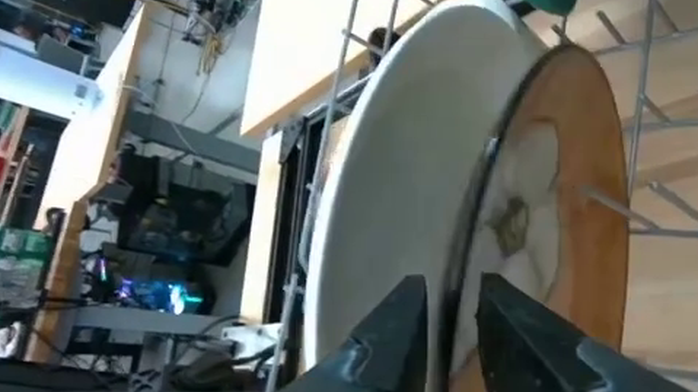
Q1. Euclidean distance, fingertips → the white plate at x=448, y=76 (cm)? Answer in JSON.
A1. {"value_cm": 10.5}

